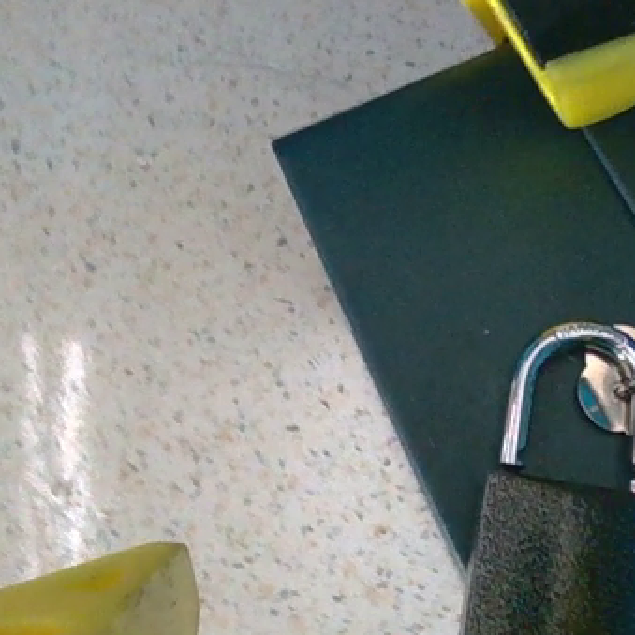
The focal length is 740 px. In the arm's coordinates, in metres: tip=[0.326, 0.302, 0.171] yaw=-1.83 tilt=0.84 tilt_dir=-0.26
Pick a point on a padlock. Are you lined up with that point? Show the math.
Padlock: at (568, 561)
Spot straight below the gripper: (428, 592)
Gap right in the picture ≈ 0.022 m
Gap up in the picture ≈ 0.004 m
Picture right, in the arm's axes = (cos(yaw), sin(yaw)) = (cos(-1.83), sin(-1.83)) = (-0.256, -0.967)
Picture up, in the arm's axes = (-sin(yaw), cos(yaw)) = (0.967, -0.256)
Move = gap right × picture right + gap up × picture up = 0.022 × (-0.256, -0.967) + 0.004 × (0.967, -0.256) = (-0.002, -0.022) m
Goal = tip + move = (0.326, 0.302) + (-0.002, -0.022) = (0.324, 0.280) m
Distance to move = √((-0.002)² + (-0.022)²) = 0.022 m
Lined up (within 0.02 m)? 0.022 ≥ 0.02, so no
